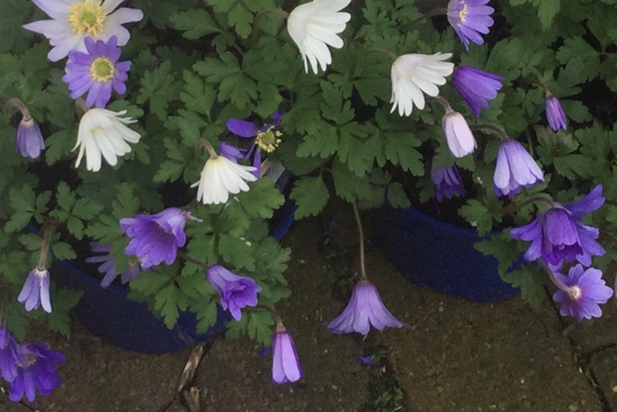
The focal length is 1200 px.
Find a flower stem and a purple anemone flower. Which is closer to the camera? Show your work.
Flower stem: at (360, 240), depth ≈ 74.9 cm
Purple anemone flower: at (563, 233), depth ≈ 62.4 cm
Comparison: 62.4 < 74.9
Closer: purple anemone flower
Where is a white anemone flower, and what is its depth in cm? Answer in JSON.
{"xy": [83, 8], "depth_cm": 65.1}
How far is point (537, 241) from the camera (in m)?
0.638
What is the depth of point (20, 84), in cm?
64.4
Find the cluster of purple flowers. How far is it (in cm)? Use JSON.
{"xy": [14, 363], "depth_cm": 66.2}
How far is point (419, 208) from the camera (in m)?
0.774
